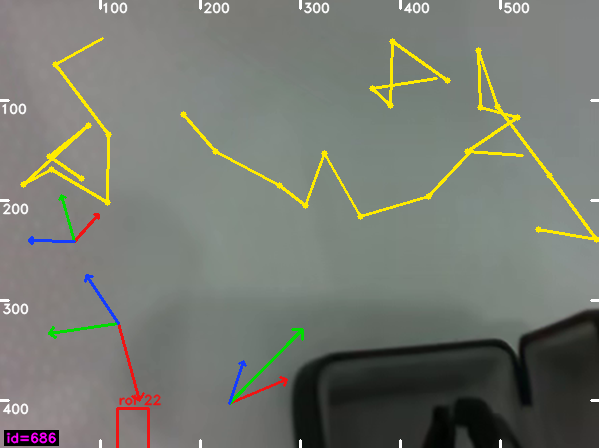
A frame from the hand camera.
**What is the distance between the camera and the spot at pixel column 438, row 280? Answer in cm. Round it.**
27cm

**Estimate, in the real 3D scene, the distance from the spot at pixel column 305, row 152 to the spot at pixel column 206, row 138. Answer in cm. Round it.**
3cm

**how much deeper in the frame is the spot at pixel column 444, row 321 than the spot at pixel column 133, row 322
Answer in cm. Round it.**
4cm

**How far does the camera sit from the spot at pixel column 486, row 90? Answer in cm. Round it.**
30cm

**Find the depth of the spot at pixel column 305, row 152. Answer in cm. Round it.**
26cm

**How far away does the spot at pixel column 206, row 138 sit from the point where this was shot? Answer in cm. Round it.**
24cm

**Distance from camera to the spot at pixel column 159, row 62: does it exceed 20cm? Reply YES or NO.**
YES

